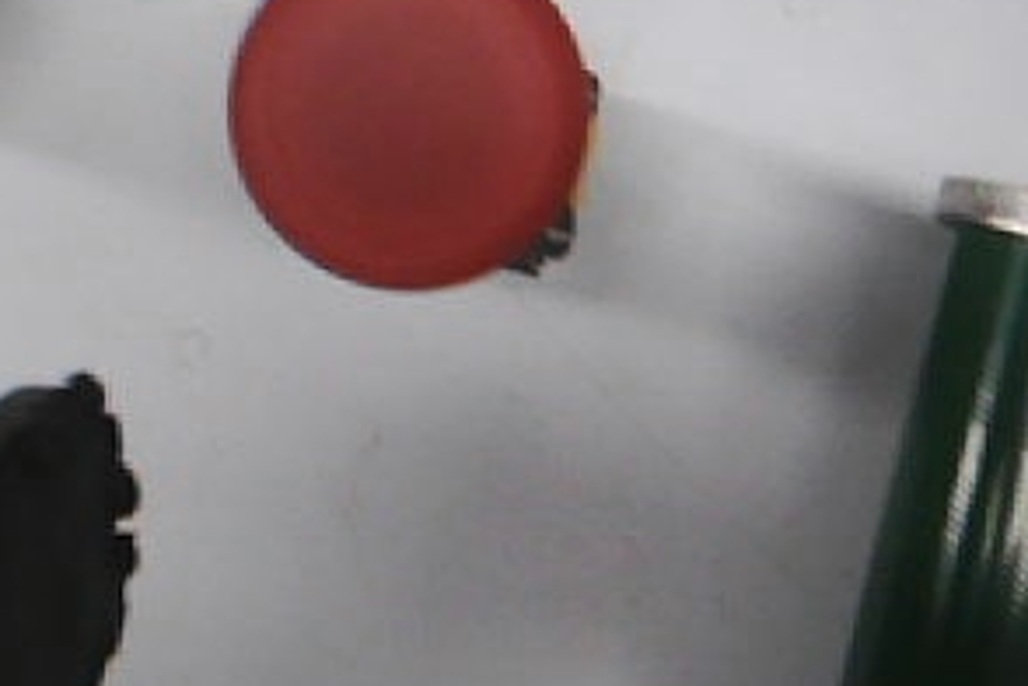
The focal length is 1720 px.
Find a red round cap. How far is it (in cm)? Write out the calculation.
Position in the image: (407, 82)
Endpoints: (232, 108), (589, 108)
Apparent span = 589 - 232 = 357 px
Physical span ≈ 3.8 cm
Distance = focal length * physical span / apparent span = 1720 * 3.8 / 357 = 18.3 cm
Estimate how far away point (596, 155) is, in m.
0.260
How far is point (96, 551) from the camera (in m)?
0.106
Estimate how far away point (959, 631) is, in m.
0.189
